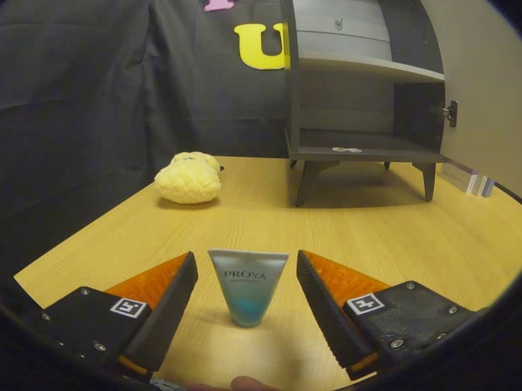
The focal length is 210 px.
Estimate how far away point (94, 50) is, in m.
0.56
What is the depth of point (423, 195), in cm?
40.2
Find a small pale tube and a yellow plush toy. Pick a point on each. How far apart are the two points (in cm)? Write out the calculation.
Small pale tube: pixel (248, 288), depth ≈ 12.4 cm
Yellow plush toy: pixel (189, 178), depth ≈ 39.1 cm
Offset across the image ≈ 13.0 cm
Depth offset = 39.1 - 12.4 = 26.7 cm
Total distance = sqrt(offset across the image^2 + depth offset^2) = sqrt(13.0^2 + 26.7^2) = 29.7 cm
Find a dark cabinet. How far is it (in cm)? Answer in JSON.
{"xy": [358, 66], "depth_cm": 32.5}
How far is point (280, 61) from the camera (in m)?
0.83
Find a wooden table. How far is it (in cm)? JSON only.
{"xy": [387, 235], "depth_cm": 28.3}
